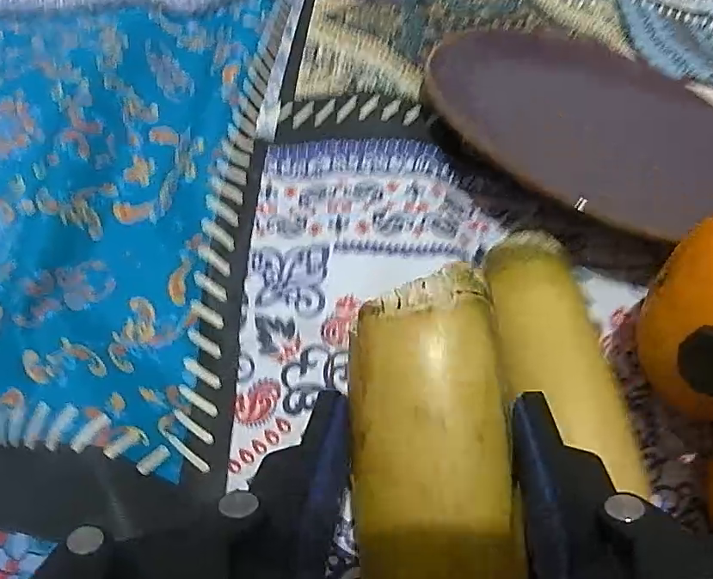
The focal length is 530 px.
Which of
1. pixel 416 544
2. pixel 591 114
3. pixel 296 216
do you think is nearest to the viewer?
pixel 416 544

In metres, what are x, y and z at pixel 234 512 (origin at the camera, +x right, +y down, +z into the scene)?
(-0.020, 0.035, 0.078)

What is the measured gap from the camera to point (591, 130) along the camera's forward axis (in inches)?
9.43

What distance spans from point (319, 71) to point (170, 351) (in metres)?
0.162

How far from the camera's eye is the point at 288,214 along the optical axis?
19.6 cm

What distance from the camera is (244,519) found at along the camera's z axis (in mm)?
76

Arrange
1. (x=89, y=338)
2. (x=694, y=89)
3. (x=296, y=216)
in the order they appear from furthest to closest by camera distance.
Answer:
1. (x=694, y=89)
2. (x=296, y=216)
3. (x=89, y=338)

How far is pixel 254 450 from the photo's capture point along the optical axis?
15.0cm

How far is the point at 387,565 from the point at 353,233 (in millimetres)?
120

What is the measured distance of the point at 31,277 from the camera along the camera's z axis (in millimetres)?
158

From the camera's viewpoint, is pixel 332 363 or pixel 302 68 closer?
pixel 332 363

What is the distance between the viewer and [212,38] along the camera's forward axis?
0.828ft

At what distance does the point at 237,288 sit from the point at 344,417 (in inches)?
3.23

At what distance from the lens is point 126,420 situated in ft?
0.456

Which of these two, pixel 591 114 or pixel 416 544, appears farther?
pixel 591 114

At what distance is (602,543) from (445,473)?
0.122 ft

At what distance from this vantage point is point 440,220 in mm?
195

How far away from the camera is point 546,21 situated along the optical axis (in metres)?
0.320

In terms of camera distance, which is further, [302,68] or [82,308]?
[302,68]

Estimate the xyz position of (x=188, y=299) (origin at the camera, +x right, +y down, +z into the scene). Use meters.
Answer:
(-0.058, 0.004, 0.177)

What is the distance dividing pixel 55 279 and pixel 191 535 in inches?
5.06

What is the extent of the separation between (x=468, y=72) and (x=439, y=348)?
0.191 m

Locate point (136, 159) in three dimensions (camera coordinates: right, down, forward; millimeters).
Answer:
(-96, -54, 208)
